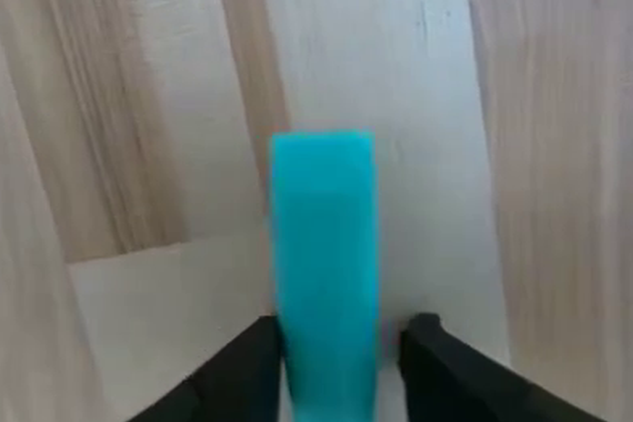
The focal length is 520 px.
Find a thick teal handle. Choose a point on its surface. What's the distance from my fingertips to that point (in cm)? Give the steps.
Where the fingertips would meet: pixel (342, 342), depth ≈ 10.9 cm
Thick teal handle: pixel (322, 161), depth ≈ 8.2 cm
Ahead = object depth − fingertip depth = 8.2 − 10.9 = -2.7 cm
Right of the fingertips ≈ -0.6 cm
Down from the fingertips ≈ -3.3 cm
Total distance = √(ahead² + right² + down²) = √((-2.7)² + (-0.6)² + (-3.3)²) = 4.3 cm
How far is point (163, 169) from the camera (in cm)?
9.5
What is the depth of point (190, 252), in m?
0.099
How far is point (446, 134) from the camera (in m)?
0.092
